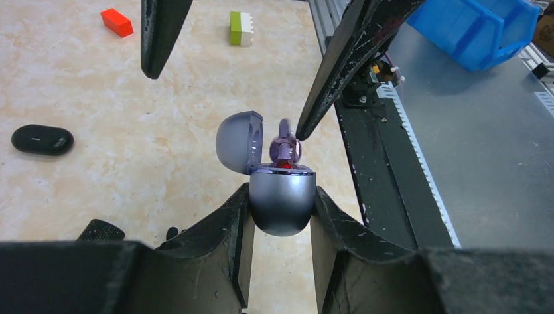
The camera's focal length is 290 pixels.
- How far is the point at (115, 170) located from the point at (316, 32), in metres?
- ~0.483 metres
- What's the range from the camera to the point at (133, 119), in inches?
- ~16.7 inches
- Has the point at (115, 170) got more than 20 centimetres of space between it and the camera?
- yes
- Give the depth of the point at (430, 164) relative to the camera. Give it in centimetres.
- ~45.8 centimetres
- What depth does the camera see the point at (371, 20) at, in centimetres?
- ~10.1 centimetres
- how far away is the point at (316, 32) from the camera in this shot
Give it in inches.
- ~24.5 inches
